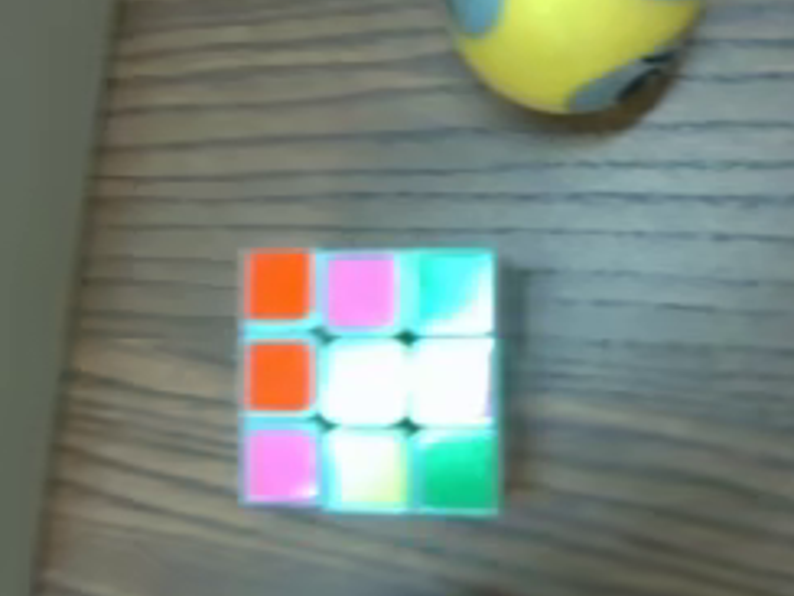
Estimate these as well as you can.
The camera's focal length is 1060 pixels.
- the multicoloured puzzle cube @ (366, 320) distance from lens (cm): 22
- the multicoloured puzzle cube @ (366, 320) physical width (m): 0.06
